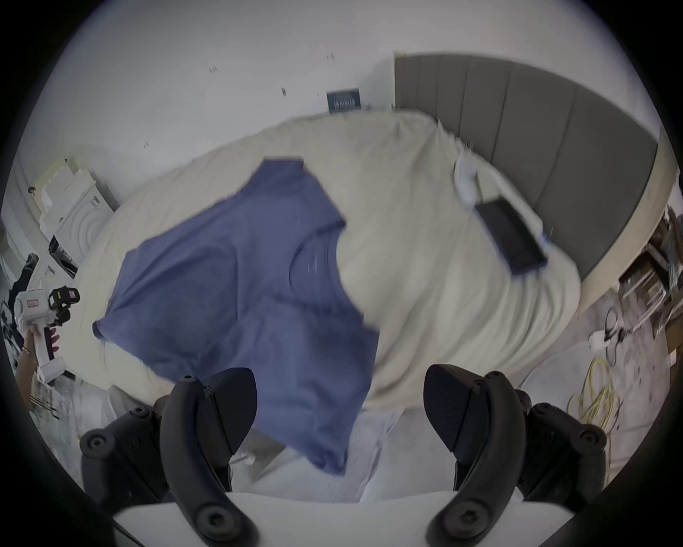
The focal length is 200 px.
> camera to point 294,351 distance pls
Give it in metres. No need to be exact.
0.23
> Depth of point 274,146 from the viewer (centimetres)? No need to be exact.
61
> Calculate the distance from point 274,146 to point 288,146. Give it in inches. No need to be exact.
3
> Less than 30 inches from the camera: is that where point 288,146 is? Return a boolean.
True
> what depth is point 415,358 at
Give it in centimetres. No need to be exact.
21
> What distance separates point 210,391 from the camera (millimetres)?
60
